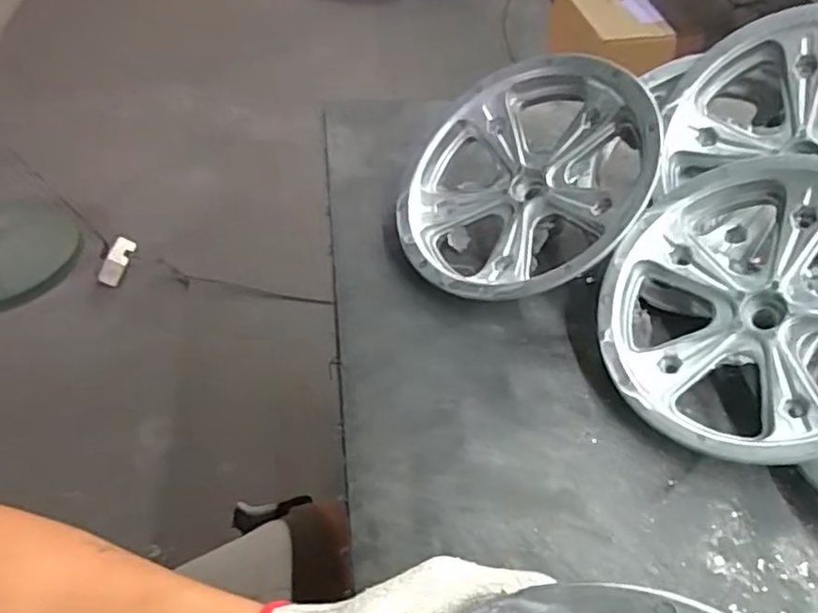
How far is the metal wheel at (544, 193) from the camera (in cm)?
51.0
